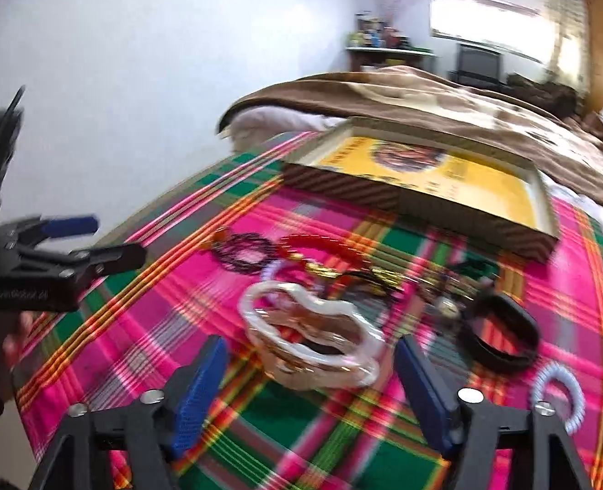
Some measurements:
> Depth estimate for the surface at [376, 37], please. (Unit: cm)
About 200.9 centimetres.
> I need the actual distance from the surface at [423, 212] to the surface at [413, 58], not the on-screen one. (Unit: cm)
About 250.9 centimetres.
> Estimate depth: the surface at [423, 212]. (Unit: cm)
About 25.8 centimetres.
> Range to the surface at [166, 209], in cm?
About 33.6 centimetres.
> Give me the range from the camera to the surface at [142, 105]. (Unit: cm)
About 107.4 centimetres.
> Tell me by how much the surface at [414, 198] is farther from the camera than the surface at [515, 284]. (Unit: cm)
About 6.4 centimetres.
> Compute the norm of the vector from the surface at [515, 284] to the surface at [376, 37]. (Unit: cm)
About 271.1 centimetres.
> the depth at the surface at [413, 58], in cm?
About 195.2 centimetres.
